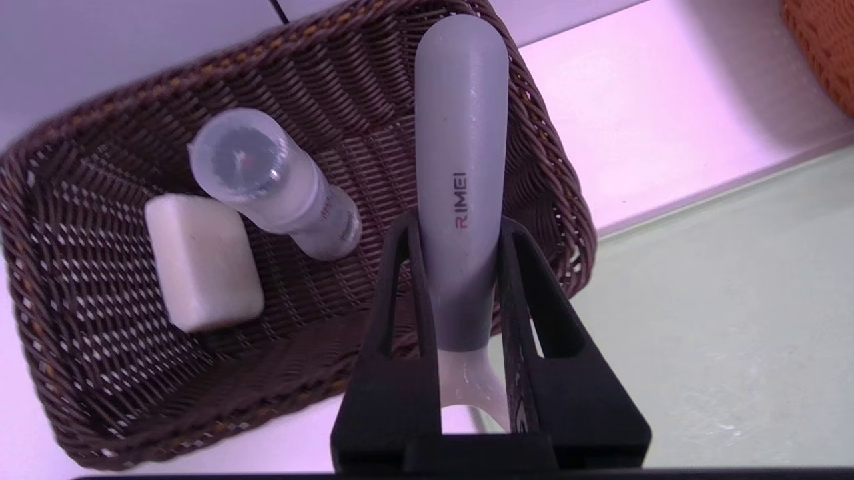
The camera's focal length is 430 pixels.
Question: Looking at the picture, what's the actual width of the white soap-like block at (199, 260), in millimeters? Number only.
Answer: 63

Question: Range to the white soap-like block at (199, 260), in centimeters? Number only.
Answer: 26.8

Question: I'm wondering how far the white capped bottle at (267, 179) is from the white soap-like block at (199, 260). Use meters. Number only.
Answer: 0.135

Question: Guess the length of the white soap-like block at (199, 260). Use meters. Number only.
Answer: 0.089

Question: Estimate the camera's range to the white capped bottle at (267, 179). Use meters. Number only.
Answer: 0.166

